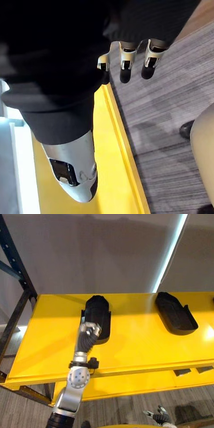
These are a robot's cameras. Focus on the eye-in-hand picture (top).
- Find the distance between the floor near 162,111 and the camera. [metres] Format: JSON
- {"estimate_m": 0.588}
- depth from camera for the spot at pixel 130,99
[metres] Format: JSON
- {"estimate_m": 0.665}
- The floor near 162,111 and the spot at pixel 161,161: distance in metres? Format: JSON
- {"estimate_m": 0.213}
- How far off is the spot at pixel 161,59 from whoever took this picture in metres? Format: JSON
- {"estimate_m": 0.625}
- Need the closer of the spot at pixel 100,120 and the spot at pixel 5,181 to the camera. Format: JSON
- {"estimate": "spot at pixel 100,120"}
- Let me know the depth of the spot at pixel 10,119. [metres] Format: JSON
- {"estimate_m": 0.919}
